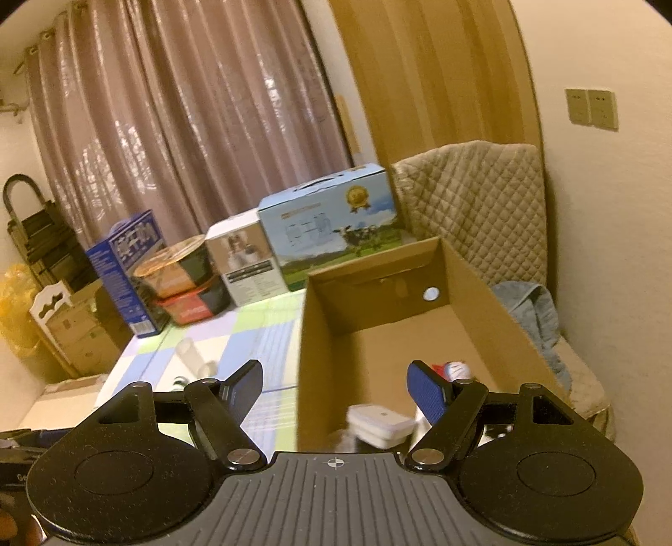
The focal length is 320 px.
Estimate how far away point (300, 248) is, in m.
0.66
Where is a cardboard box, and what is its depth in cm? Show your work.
Location: (334, 219)
Edge pixels: (271, 247), (393, 201)
Size in the image = sqrt((393 - 271)**2 + (247 - 201)**2) = 130 px
Physical size ~ 27.5 cm
Depth = focal length * physical size / size in the image = 320 * 27.5 / 130 = 67.7 cm
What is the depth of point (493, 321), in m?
0.32
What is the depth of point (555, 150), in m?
0.65
